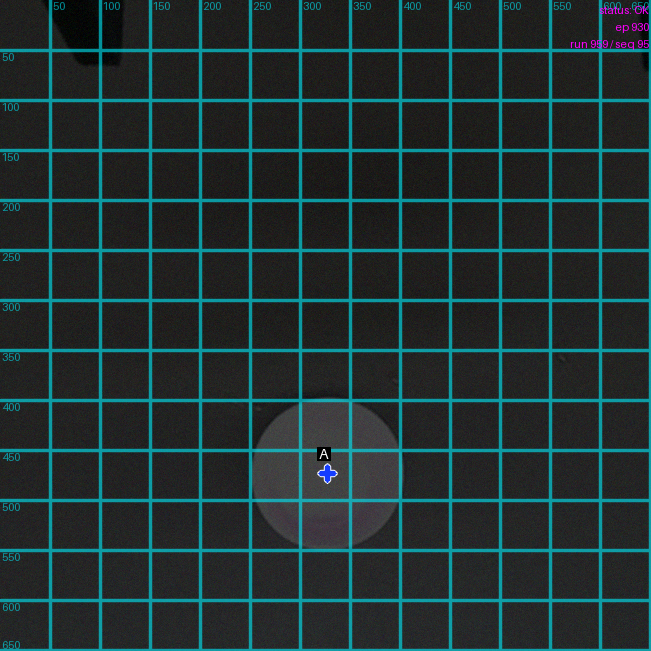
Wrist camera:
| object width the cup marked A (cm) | 8.5 |
